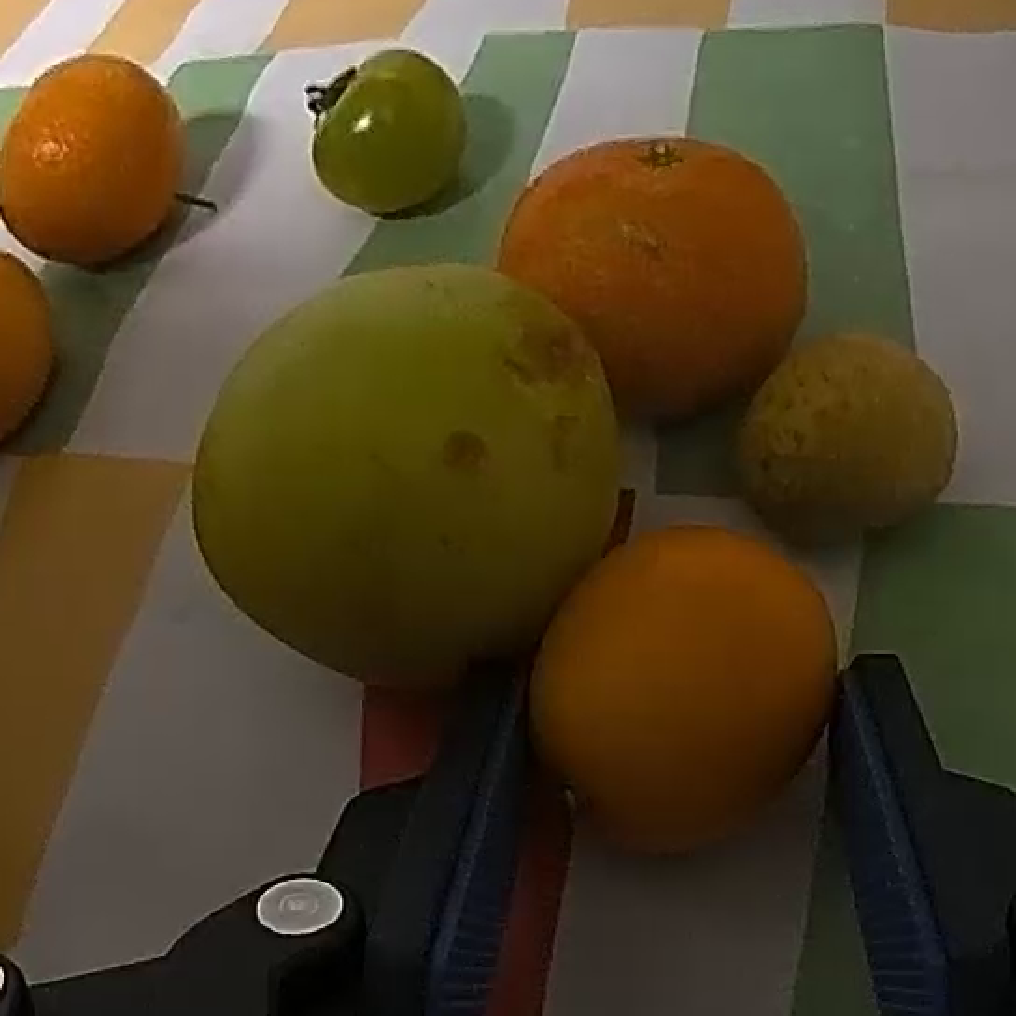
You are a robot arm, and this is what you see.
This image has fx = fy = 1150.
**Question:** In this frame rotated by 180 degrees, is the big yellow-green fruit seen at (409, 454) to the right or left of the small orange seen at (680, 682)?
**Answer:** Right.

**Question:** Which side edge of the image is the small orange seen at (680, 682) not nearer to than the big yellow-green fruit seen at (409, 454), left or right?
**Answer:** Left.

